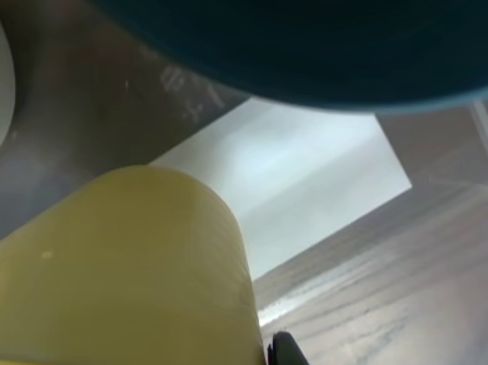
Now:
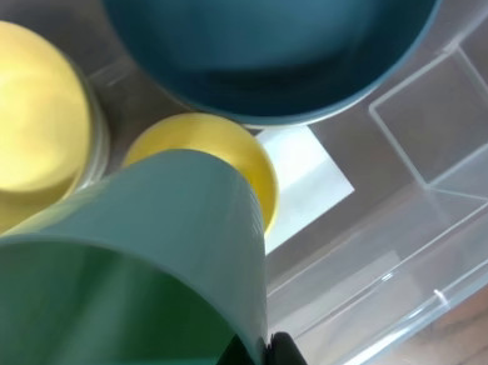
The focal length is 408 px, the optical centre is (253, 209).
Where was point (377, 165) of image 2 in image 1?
[449, 150]
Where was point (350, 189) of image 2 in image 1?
[406, 185]
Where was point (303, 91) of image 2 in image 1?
[380, 29]
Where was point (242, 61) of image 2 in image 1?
out of view
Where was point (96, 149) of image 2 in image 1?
out of view
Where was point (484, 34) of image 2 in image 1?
out of view
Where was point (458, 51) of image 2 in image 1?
out of view
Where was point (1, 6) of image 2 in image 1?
out of view
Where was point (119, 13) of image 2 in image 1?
out of view
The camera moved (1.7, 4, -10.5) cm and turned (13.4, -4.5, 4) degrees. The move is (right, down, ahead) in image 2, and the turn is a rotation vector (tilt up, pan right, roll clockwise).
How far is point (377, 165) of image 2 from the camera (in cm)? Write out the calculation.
Match in image 1: (449, 150)
Lens distortion: small
With the camera's turn undone = (449, 150) rotated by (-13.4, 4.5, -4) degrees = (486, 230)
Parallax in x = 486 - 377 = 109 px
Pixels from centre = 486 - 253 = 233 px
Depth = (focal length * move right - pixels from centre * move ahead) / parallax = (408 * 1.7 - 233 * (-10.5)) / 109 = (693.6 - (-2446.5)) / 109 = 3140.1 / 109 = 28.8 cm
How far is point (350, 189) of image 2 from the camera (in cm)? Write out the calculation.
Match in image 1: (406, 185)
Lens distortion: small
With the camera's turn undone = (406, 185) rotated by (-13.4, 4.5, -4) degrees = (447, 270)
Parallax in x = 447 - 350 = 97 px
Pixels from centre = 447 - 253 = 194 px
Depth = (focal length * move right - pixels from centre * move ahead) / parallax = (408 * 1.7 - 194 * (-10.5)) / 97 = (693.6 - (-2037)) / 97 = 2730.6 / 97 = 28.2 cm
